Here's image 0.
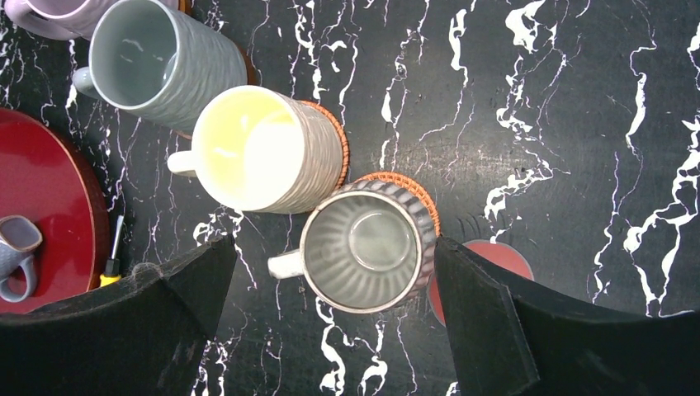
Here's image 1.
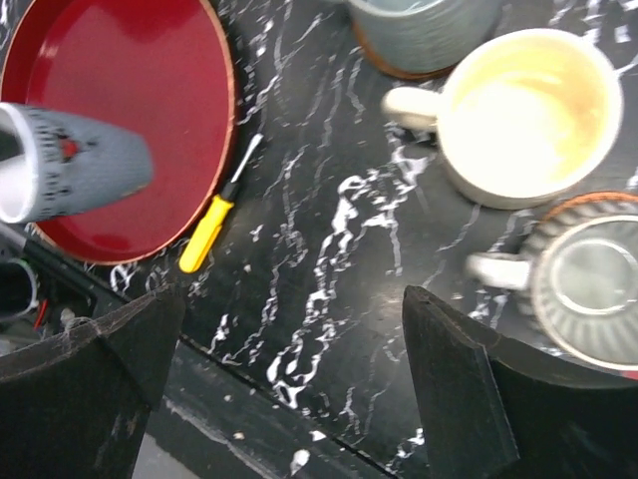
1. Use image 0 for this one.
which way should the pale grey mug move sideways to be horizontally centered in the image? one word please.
right
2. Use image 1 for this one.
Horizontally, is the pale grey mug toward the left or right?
right
